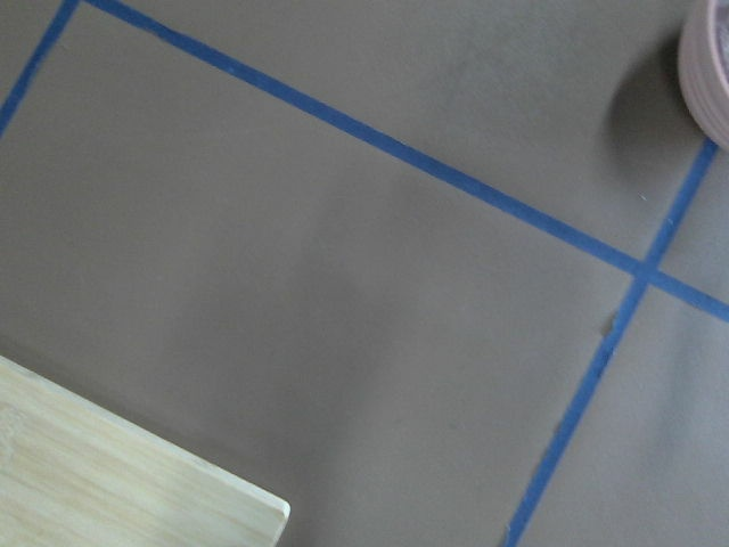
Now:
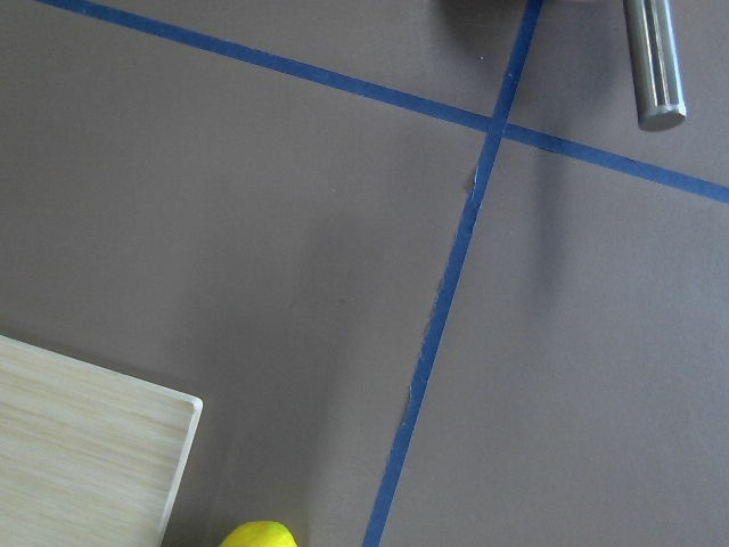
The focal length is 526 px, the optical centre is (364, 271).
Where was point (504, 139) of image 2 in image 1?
[650, 286]
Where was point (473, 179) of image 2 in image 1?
[610, 322]
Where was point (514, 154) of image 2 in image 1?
[659, 304]
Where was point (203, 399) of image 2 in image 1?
[290, 503]
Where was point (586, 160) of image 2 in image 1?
out of view
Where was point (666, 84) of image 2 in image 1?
out of view
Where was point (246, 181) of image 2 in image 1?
[373, 284]
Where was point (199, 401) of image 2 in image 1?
[288, 507]
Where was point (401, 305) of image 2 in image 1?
[514, 443]
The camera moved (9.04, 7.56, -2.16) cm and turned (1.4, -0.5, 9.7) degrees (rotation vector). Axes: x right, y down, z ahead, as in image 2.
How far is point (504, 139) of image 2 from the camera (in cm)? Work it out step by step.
Match in image 1: (650, 286)
Lens distortion: small
Corrected for the turn = (650, 286) rotated by (-1.4, 0.5, -9.7) degrees = (655, 250)
Disparity in x = 655 - 504 = 151 px
Pixels from centre = 655 - 364 = 291 px
Depth = (focal length * move right - pixels from centre * move ahead) / disparity = (526 * 9.04 - 291 * (-2.16)) / 151 = (4755.04 - (-628.56)) / 151 = 5383.6 / 151 = 35.7 cm
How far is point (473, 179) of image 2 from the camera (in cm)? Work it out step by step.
Match in image 1: (610, 322)
Lens distortion: small
Corrected for the turn = (610, 322) rotated by (-1.4, 0.5, -9.7) degrees = (622, 292)
Disparity in x = 622 - 473 = 149 px
Pixels from centre = 622 - 364 = 258 px
Depth = (focal length * move right - pixels from centre * move ahead) / disparity = (526 * 9.04 - 258 * (-2.16)) / 149 = (4755.04 - (-557.28)) / 149 = 5312.32 / 149 = 35.7 cm
